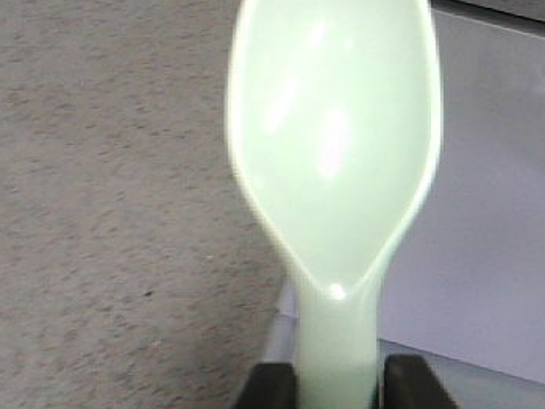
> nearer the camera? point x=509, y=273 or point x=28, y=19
Point x=28, y=19
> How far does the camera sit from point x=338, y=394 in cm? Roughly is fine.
About 11 cm
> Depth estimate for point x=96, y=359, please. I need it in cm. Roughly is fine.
About 40 cm
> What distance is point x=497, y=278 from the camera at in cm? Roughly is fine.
About 97 cm
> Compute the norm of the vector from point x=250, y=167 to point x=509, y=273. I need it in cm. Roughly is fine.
About 89 cm
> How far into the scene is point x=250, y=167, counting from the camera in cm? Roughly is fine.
About 12 cm
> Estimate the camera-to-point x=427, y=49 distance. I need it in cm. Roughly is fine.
About 12 cm
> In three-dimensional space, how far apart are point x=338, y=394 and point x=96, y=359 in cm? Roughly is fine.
About 31 cm
